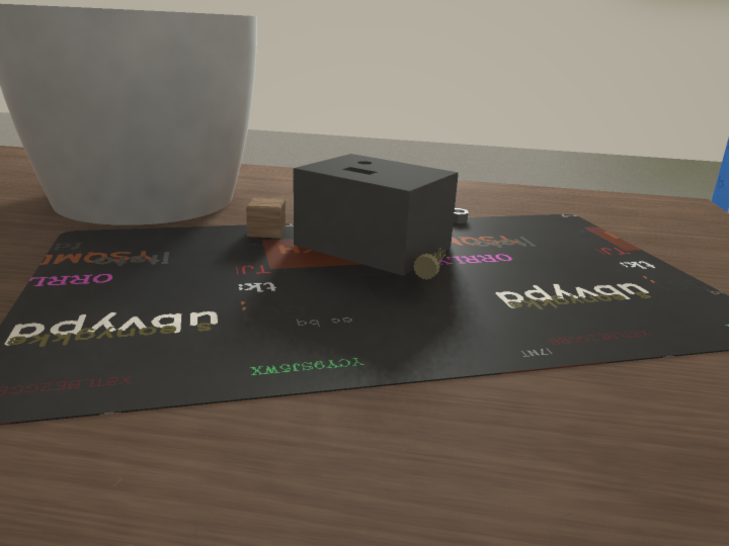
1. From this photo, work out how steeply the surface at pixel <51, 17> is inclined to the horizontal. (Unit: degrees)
88
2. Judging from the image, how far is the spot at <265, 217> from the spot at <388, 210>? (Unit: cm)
12.5
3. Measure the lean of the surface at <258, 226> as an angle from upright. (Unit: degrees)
0
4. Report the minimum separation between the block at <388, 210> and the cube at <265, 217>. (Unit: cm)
1.7
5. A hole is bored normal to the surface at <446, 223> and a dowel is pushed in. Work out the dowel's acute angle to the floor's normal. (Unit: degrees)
90
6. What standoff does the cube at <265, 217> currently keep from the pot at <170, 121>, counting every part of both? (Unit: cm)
5.2
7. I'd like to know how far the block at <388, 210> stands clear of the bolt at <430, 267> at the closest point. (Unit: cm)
0.6
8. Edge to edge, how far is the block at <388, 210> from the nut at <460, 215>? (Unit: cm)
6.8
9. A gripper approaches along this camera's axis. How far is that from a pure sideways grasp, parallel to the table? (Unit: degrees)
22
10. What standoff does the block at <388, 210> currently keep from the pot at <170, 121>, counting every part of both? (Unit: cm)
10.1
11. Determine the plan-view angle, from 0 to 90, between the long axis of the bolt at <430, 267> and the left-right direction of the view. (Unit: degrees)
65
